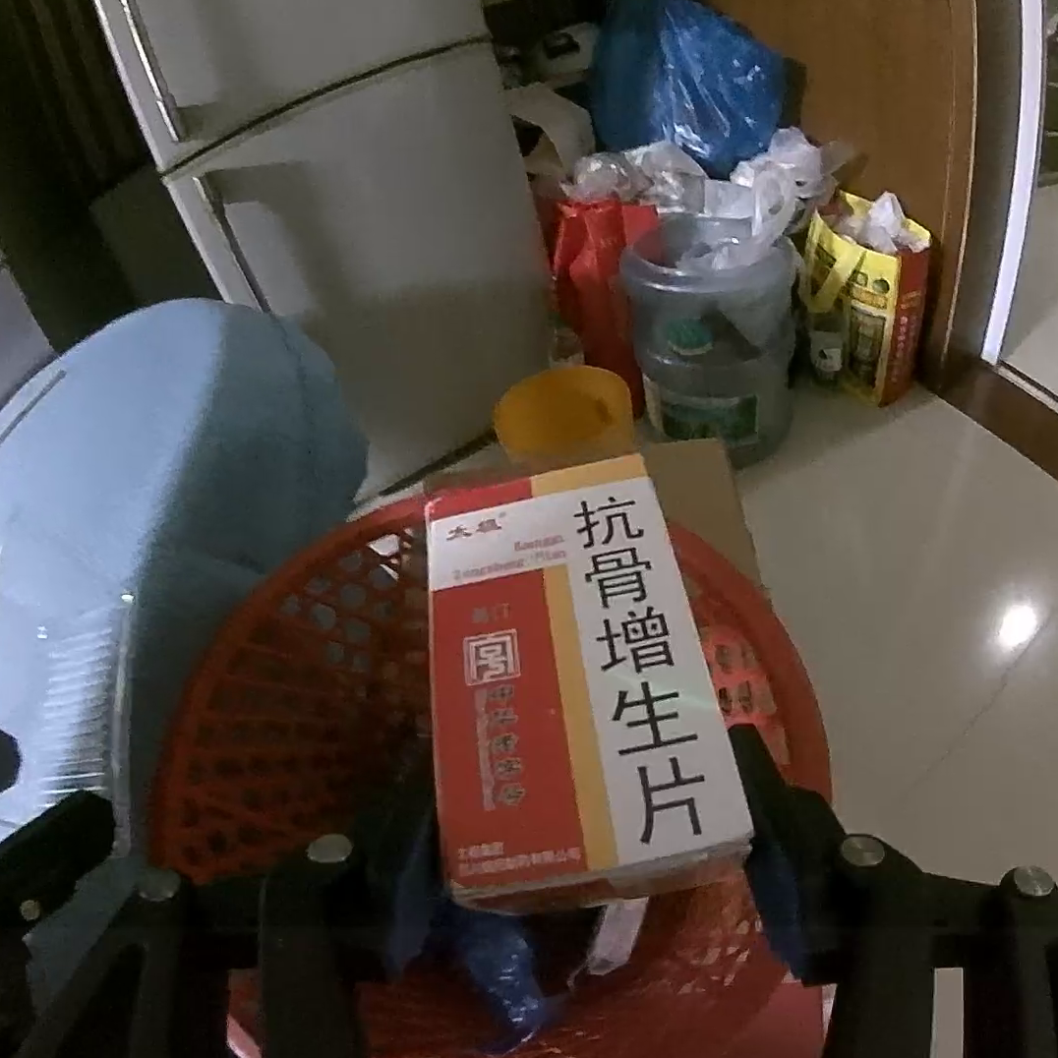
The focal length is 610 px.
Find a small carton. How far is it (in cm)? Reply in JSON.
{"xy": [584, 762], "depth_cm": 9.0}
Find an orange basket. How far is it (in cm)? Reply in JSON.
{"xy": [306, 695], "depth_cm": 26.7}
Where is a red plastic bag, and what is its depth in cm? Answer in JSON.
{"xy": [595, 229], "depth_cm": 91.3}
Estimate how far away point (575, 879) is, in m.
0.081
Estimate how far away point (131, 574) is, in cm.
19.9
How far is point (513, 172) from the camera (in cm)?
85.1
